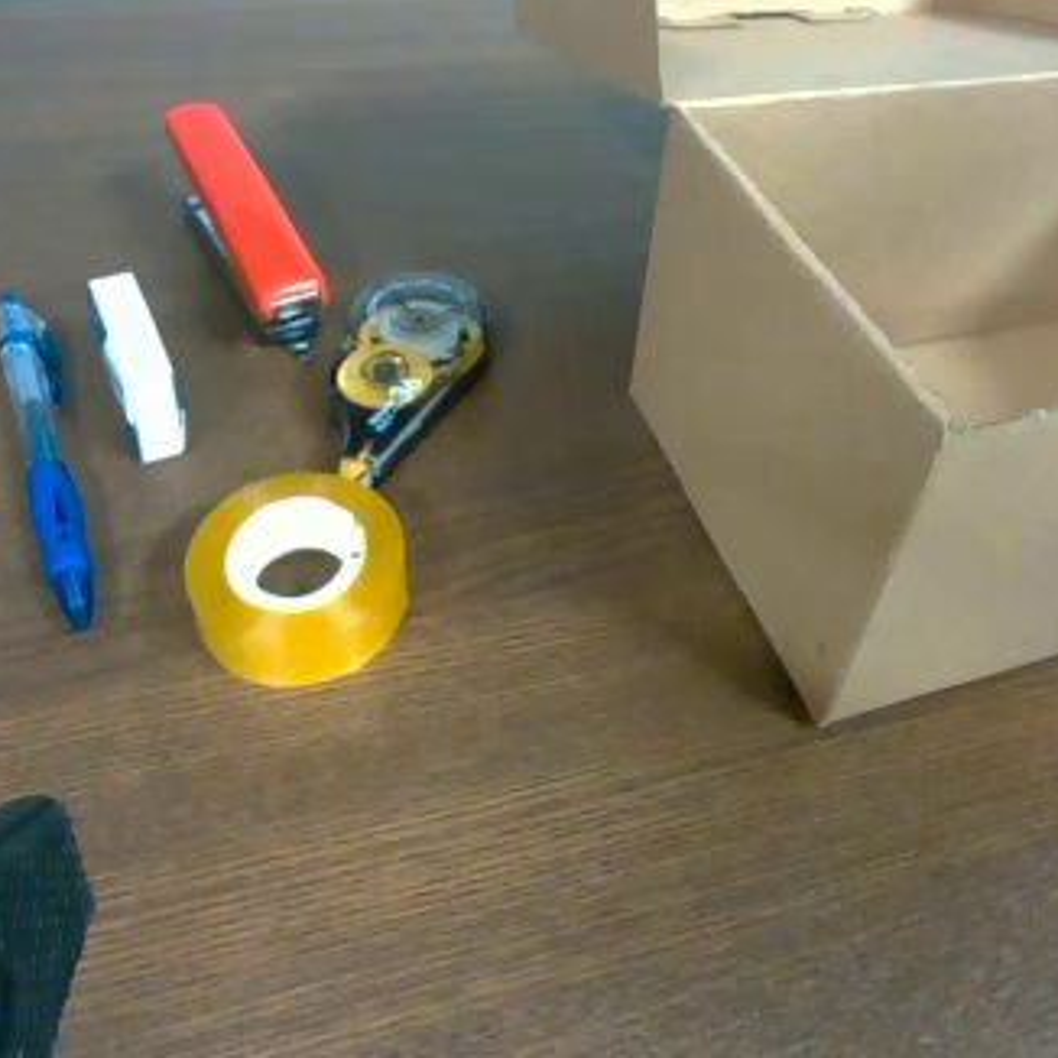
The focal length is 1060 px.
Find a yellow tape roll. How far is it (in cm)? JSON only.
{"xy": [293, 640], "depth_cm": 25.1}
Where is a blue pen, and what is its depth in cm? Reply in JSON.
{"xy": [27, 342], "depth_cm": 32.2}
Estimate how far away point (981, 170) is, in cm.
33.0
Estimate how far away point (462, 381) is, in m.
0.333
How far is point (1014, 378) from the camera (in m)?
0.372
